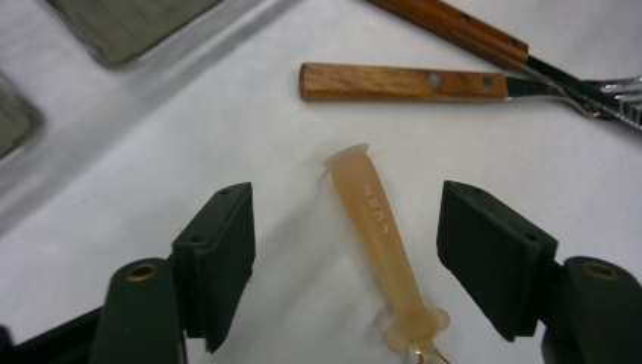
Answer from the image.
Query: The plastic spoon @ (382, 254) is how far from the camera (mm)?
Result: 127 millimetres.
Query: Depth comparison between point (577, 25) and point (473, 273): which is farther?
Result: Point (577, 25).
Query: Is point (339, 254) at less than 310 millimetres from the camera?
Result: Yes.
Query: How far from the camera would you say point (221, 46) is (mm)?
Result: 155 millimetres.
Query: need distance the plastic spoon @ (382, 254) to point (339, 254)
(in mm)
Result: 19 millimetres.
Query: What distance separates point (220, 109) from the camera (mm)?
Result: 147 millimetres.
Query: Need depth of point (162, 37) from the camera. (in mm)
Result: 147 millimetres.
Query: how far away is point (96, 38) from the camera in this shot
(in mm)
Result: 146 millimetres.
